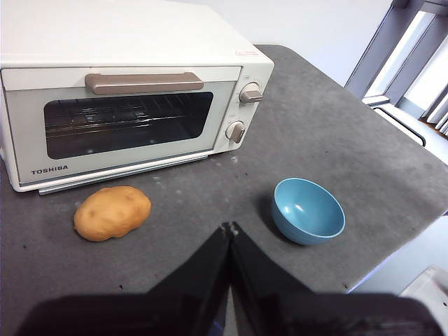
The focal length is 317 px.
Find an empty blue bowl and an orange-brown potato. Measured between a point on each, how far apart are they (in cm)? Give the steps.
Empty blue bowl: at (308, 211), depth ≈ 55.0 cm
Orange-brown potato: at (112, 212), depth ≈ 39.0 cm
Offset across the image ≈ 27.9 cm
Depth offset = 55.0 − 39.0 = 16.0 cm
Total distance = √(offset across the image² + depth offset²) = √(27.9² + 16.0²) = 32.2 cm
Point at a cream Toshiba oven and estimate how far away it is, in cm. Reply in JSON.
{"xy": [127, 105], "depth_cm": 40.2}
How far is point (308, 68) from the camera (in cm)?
112.5
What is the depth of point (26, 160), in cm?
38.0
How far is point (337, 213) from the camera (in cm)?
51.5
